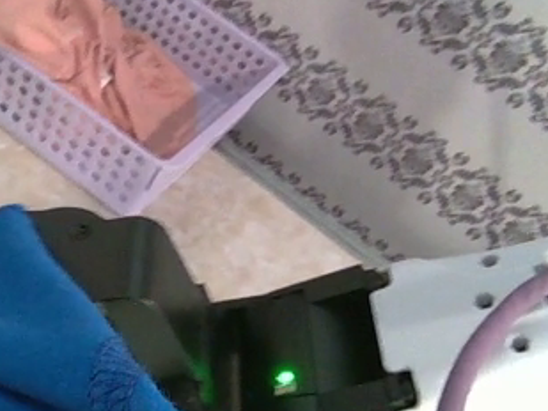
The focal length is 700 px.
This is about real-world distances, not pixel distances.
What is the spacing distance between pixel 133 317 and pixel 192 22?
0.578 meters

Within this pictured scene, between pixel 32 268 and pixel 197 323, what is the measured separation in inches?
3.44

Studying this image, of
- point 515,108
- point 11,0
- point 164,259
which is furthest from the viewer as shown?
point 515,108

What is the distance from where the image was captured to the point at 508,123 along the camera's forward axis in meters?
0.678

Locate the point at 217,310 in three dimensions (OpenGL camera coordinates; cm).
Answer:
(-2.3, -4.3, -28.3)

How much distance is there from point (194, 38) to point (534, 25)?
0.322 metres

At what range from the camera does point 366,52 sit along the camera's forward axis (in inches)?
27.52

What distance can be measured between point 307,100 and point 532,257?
51.8 centimetres

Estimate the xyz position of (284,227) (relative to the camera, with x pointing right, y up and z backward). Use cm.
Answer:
(0.8, -2.2, -67.9)

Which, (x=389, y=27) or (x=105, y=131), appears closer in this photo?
(x=105, y=131)

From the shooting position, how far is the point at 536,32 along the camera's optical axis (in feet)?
2.077

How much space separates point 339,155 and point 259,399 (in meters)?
0.525

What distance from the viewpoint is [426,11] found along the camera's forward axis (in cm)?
65.9

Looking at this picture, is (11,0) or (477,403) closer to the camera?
(477,403)

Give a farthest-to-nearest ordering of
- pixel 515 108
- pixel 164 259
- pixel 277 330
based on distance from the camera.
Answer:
pixel 515 108 → pixel 277 330 → pixel 164 259

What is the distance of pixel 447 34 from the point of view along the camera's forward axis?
66.2 centimetres

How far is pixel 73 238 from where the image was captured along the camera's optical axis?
0.225m

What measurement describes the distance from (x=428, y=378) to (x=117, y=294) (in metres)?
0.105

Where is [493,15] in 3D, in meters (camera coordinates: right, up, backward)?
(0.184, 0.163, -0.639)

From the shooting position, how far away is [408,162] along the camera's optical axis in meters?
0.735

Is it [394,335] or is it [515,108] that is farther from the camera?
[515,108]

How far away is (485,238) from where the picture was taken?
0.739 meters

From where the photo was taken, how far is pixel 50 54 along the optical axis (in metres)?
0.552
